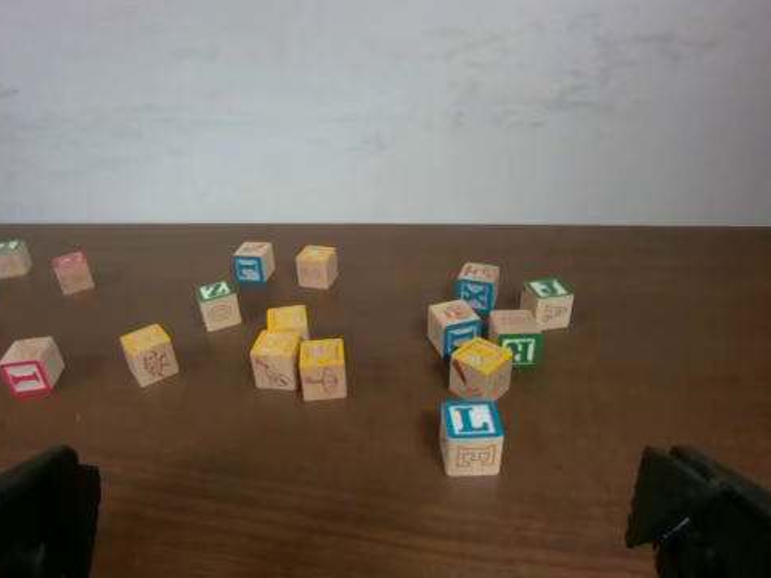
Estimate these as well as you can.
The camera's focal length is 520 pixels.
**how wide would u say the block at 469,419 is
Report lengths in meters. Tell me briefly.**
A gripper closing on the block at 469,419 needs an opening of about 0.034 m.

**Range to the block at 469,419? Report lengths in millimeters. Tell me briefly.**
From the viewpoint of this photo, the block at 469,419 is 298 mm away.

